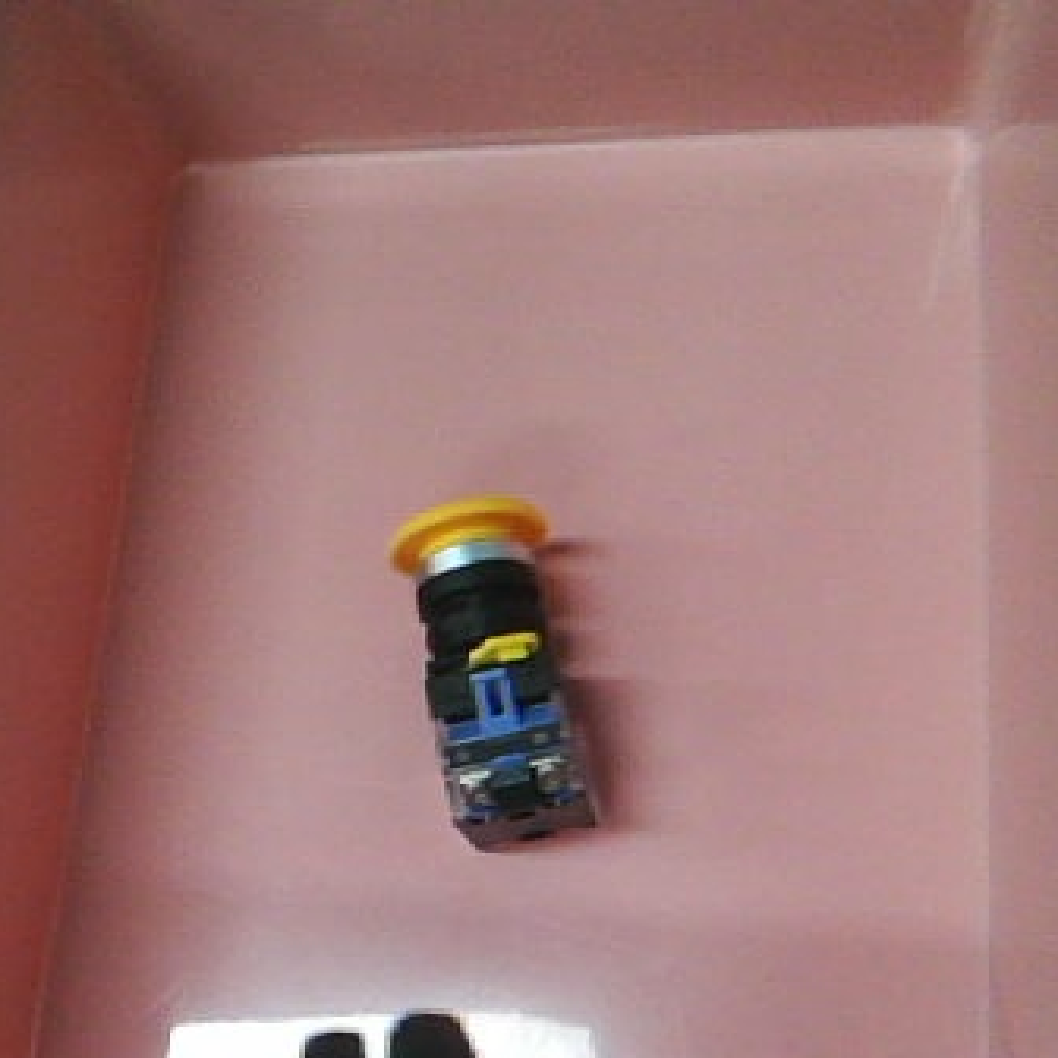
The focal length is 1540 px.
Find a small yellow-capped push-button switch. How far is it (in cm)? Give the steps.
Position in the image: (492, 688)
Endpoints: (459, 501), (537, 839)
Apparent span = √((537 - 459)² + (839 - 501)²) = 347 px
Real span ≈ 7.4 cm
Depth = focal length × real span / apparent span = 1540 × 7.4 / 347 = 32.8 cm
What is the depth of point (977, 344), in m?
0.34
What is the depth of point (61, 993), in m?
0.35
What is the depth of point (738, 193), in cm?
37.5
